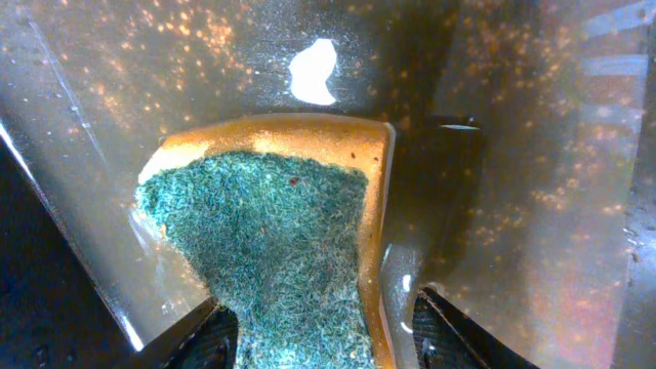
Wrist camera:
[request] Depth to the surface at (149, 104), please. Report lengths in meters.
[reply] The distance between the lens and the surface at (149, 104) is 0.089 meters.
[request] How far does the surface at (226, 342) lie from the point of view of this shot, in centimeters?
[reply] The surface at (226, 342) lies at roughly 8.4 centimeters from the camera.
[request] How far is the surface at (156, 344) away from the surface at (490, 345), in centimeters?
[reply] The distance separating the surface at (156, 344) and the surface at (490, 345) is roughly 6.2 centimeters.
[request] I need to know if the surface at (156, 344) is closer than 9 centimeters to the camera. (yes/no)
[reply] Yes.
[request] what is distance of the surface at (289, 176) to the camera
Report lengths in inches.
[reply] The surface at (289, 176) appears at a camera distance of 3.0 inches.
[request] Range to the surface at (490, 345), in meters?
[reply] Measured from the camera, the surface at (490, 345) is 0.061 meters away.
